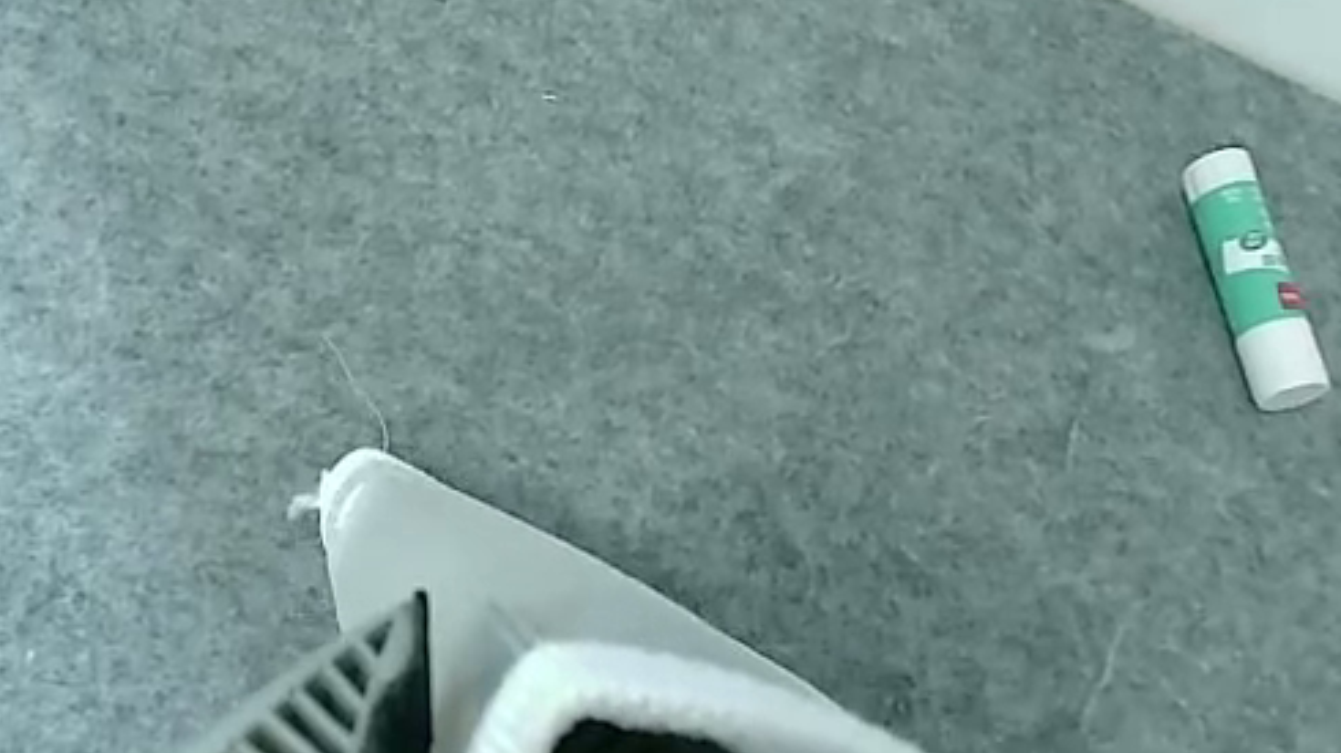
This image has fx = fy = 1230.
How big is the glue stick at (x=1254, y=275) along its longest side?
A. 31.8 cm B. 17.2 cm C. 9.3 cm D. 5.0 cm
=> C
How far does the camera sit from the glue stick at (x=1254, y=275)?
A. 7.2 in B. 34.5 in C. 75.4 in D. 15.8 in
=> D
